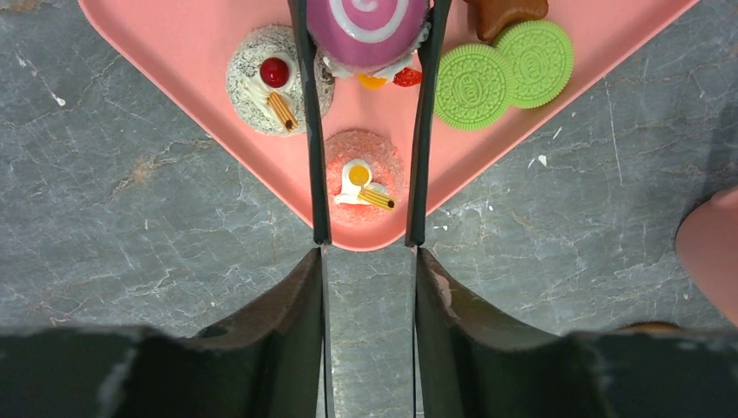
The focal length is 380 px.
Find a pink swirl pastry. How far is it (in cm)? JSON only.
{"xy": [365, 30], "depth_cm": 12.2}
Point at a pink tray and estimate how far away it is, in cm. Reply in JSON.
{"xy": [177, 37], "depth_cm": 19.8}
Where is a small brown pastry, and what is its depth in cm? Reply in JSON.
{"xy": [495, 21], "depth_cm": 18.4}
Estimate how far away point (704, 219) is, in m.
0.228
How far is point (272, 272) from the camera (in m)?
0.262
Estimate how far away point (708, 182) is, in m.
0.233
